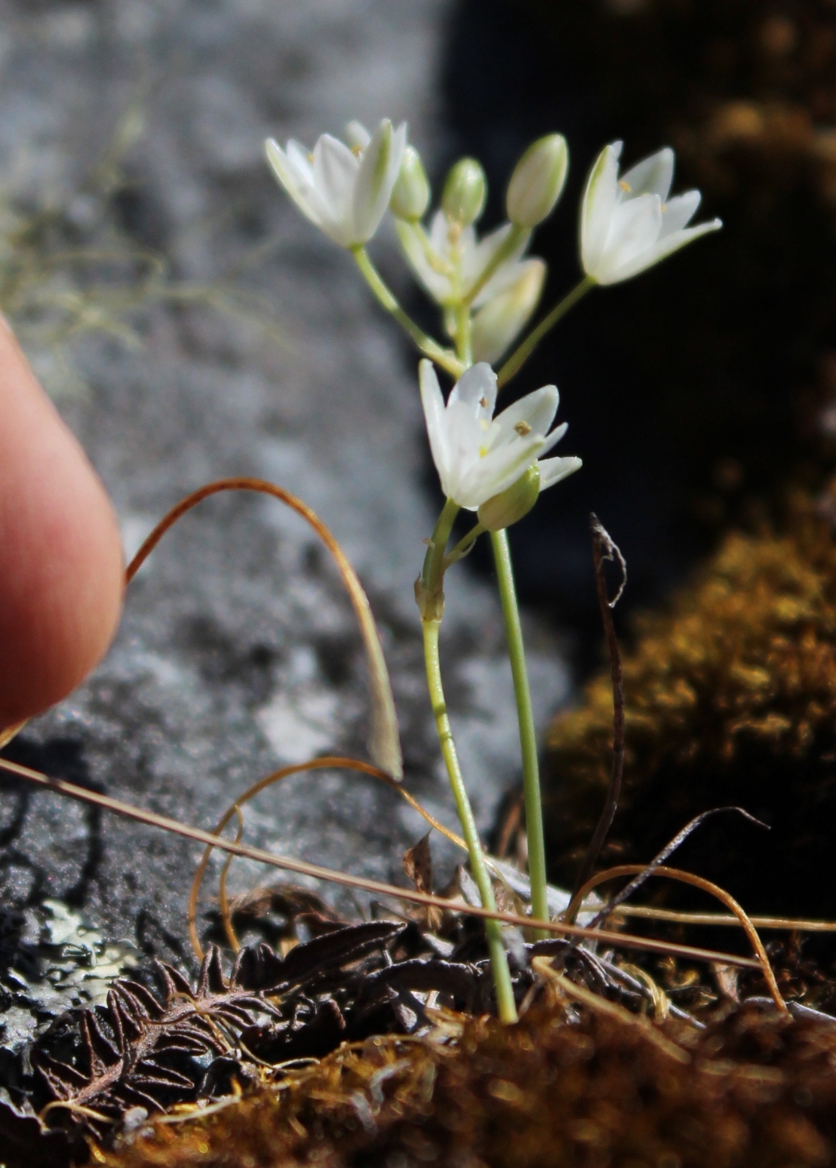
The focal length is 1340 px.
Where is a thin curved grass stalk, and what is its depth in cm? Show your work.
Pixel: (278, 778)
Edge pixels: (195, 874), (406, 789)
Span in the image = sqrt((406 - 195)^2 + (874 - 789)^2) = 227 px
Actual span ≈ 1.8 cm
Depth = focal length * actual span / span in the image = 1340 * 1.8 / 227 = 10.6 cm
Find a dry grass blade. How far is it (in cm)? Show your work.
Pixel: (613, 646)
Edge pixels: (571, 919), (599, 520)
Span in the image = sqrt((599 - 571)^2 + (919 - 520)^2) = 400 px
Actual span ≈ 2.9 cm
Depth = focal length * actual span / span in the image = 1340 * 2.9 / 400 = 9.7 cm
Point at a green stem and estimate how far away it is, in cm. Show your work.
Pixel: (523, 730)
Edge pixels: (502, 531), (544, 937)
Span in the image = sqrt((544 - 502)^2 + (937 - 531)^2) = 408 px
Actual span ≈ 3.0 cm
Depth = focal length * actual span / span in the image = 1340 * 3.0 / 408 = 9.9 cm
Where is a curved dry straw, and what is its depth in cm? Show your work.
Pixel: (357, 595)
Edge pixels: (210, 482), (401, 777)
Span in the image = sqrt((401 - 210)^2 + (777 - 482)^2) = 351 px
Actual span ≈ 2.6 cm
Depth = focal length * actual span / span in the image = 1340 * 2.6 / 351 = 9.9 cm
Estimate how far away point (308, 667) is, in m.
0.140
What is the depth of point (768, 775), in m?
0.115
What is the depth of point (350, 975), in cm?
9.8
